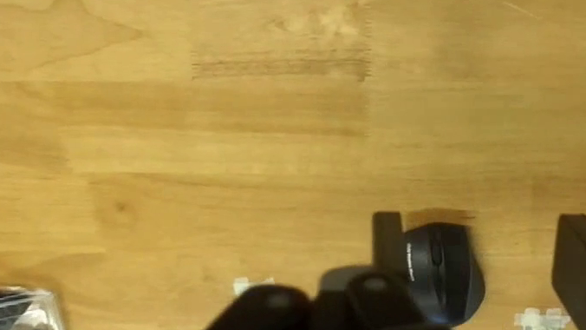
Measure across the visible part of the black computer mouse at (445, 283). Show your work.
Physical size ≈ 8.9 cm
Edges: (427, 225), (459, 324)
Apparent size = √((459 − 427)² + (324 − 225)²) = 104 px
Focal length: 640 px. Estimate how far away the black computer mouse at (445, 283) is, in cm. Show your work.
Depth = focal length × physical size ÷ apparent size = 640 × 8.9 ÷ 104 = 54.8 cm
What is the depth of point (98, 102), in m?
0.50
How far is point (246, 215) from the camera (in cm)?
53.2
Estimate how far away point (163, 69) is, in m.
0.48
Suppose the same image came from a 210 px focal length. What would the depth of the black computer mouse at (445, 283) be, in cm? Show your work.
Depth = focal length × physical size ÷ apparent size = 210 × 8.9 ÷ 104 = 18.0 cm
